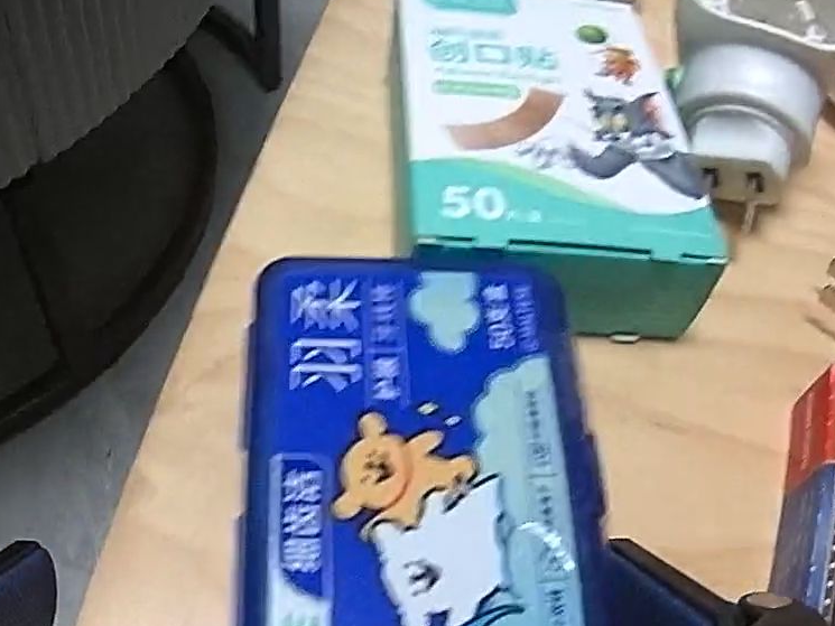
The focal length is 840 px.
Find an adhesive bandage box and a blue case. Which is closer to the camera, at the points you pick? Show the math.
Adhesive bandage box: pixel (543, 147), depth ≈ 17.6 cm
Blue case: pixel (425, 556), depth ≈ 12.4 cm
Depths: 12.4 < 17.6
Closer: blue case
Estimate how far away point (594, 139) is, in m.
0.178
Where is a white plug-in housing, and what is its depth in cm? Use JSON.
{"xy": [767, 25], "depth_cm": 17.8}
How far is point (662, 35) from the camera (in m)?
0.258
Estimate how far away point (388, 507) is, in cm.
12.8
